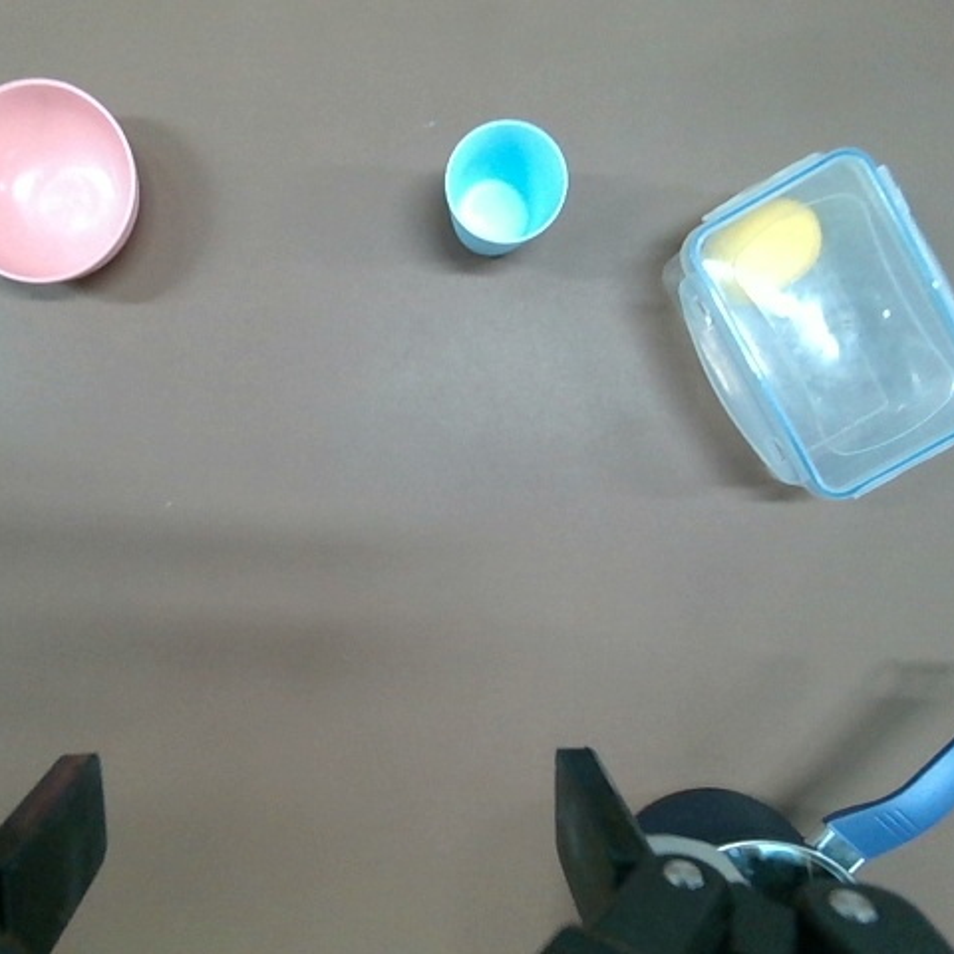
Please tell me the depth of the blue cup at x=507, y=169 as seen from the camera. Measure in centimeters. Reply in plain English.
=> The camera sees the blue cup at x=507, y=169 at a depth of 53.7 centimeters.
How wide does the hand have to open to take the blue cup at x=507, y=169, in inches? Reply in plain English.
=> Width-wise, the blue cup at x=507, y=169 comes in at 3.4 inches.
